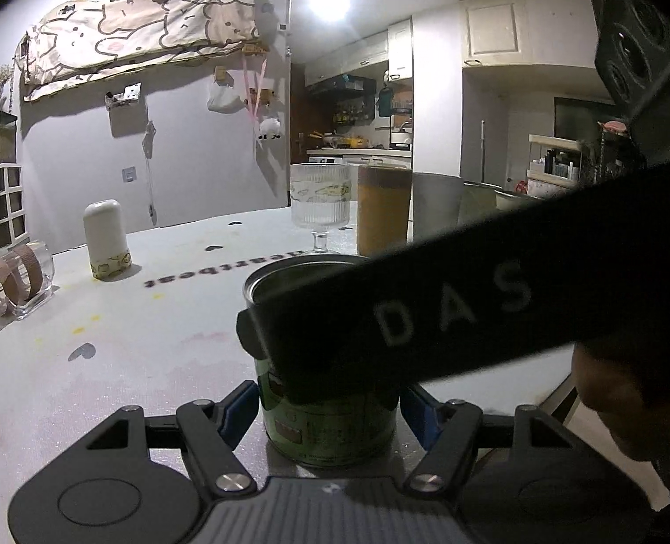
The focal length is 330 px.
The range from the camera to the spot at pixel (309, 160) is 134.3 in.
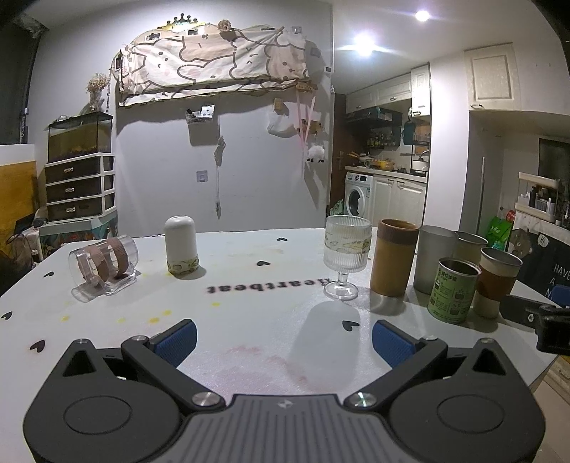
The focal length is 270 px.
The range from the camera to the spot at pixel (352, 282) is 18.6 in.
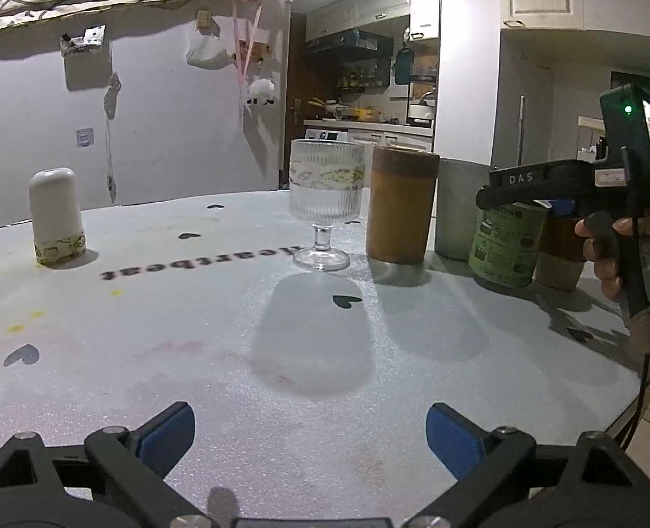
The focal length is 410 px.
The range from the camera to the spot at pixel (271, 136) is 52.9 in.
